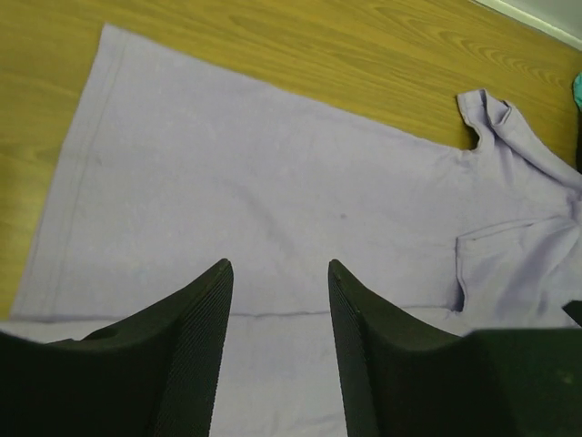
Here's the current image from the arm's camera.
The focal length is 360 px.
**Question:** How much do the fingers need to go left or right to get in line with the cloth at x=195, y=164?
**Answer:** Left: 0.083 meters.

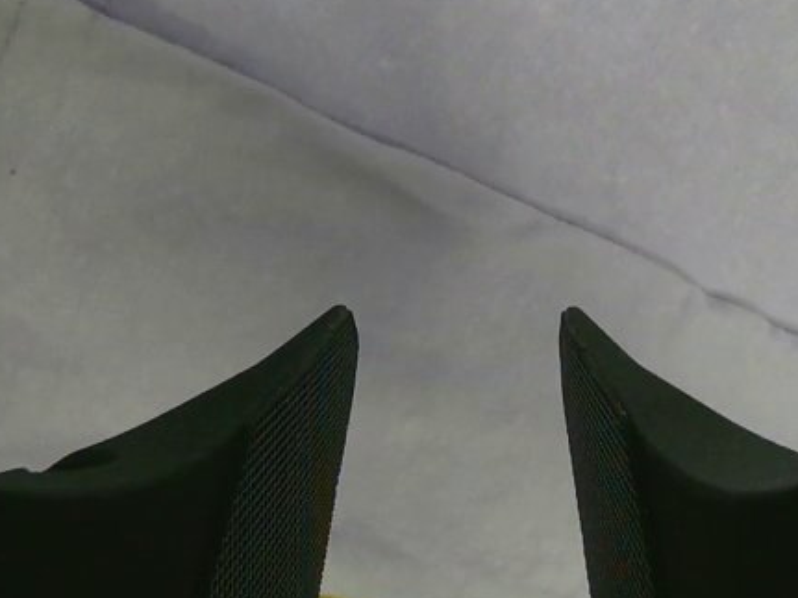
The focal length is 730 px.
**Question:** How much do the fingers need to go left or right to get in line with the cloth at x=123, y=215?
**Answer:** Left: 0.075 meters.

